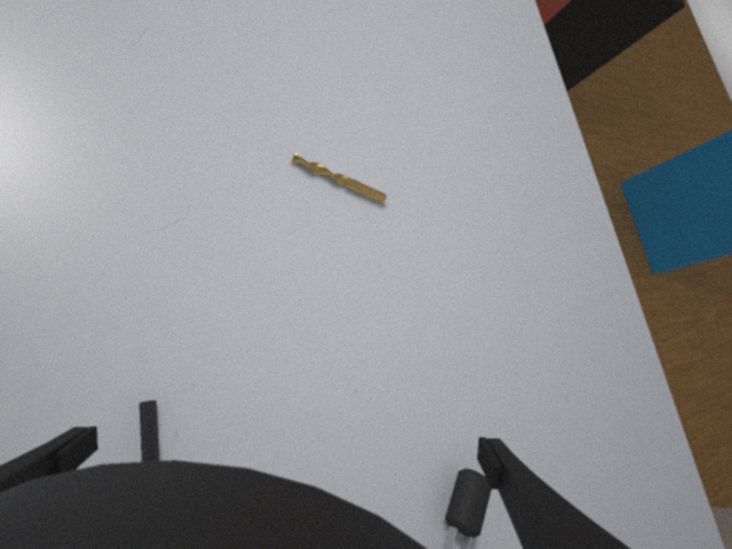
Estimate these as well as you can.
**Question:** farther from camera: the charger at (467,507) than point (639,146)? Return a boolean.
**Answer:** false

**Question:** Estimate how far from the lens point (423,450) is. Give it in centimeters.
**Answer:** That's 28.8cm.

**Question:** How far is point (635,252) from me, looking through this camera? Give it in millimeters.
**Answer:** 2093mm or so.

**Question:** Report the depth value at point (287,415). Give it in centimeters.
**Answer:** Estimated at 25.0cm.

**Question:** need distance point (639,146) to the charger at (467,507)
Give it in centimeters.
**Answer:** Approximately 277.1cm.

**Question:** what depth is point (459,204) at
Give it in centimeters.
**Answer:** Its depth is about 37.6cm.

